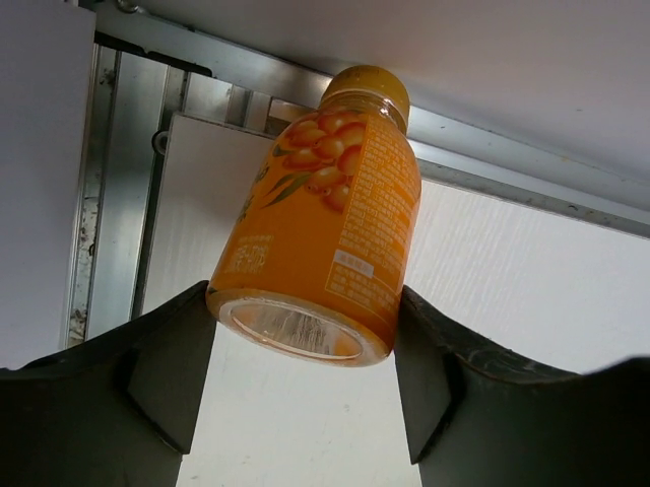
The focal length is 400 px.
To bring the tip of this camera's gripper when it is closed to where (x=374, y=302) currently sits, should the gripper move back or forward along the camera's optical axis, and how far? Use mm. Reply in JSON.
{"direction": "back", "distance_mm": 37}

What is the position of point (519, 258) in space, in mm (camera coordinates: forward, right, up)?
(253, 129, -7)

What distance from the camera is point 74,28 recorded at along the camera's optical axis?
0.150m

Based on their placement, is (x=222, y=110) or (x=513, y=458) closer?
(x=513, y=458)

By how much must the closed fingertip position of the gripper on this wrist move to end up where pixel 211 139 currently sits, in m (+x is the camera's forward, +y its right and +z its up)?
(0.031, -0.042, 0.066)

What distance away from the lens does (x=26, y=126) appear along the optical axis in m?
0.156

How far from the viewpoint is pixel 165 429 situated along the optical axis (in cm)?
9.7

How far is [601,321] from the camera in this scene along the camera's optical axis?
0.297 metres

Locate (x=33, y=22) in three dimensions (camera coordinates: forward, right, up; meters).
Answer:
(0.146, -0.105, 0.083)

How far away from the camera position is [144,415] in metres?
0.085

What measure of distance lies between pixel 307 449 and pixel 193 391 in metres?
0.175

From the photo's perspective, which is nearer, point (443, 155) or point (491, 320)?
point (443, 155)

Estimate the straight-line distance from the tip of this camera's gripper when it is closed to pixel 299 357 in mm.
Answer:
25

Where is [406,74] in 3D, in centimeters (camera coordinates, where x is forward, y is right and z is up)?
(17.0, 3.8, 7.4)

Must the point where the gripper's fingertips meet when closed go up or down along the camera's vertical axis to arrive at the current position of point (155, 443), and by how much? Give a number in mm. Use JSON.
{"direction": "down", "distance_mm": 29}

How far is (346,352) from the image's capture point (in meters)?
0.135

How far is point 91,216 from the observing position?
0.601 feet

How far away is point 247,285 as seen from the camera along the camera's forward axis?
0.110m

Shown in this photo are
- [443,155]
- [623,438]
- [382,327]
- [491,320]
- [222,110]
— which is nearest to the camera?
[623,438]

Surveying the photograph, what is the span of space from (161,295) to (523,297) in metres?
0.227

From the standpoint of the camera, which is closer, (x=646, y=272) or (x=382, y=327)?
(x=382, y=327)

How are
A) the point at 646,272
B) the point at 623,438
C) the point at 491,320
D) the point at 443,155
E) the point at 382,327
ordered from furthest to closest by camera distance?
the point at 646,272 > the point at 491,320 > the point at 443,155 > the point at 382,327 > the point at 623,438

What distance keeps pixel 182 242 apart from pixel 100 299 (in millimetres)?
52

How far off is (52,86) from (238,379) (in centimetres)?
16.9

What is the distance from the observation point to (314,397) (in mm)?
250

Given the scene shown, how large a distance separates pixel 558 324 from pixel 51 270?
1.037 ft

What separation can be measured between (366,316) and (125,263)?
13.9 cm
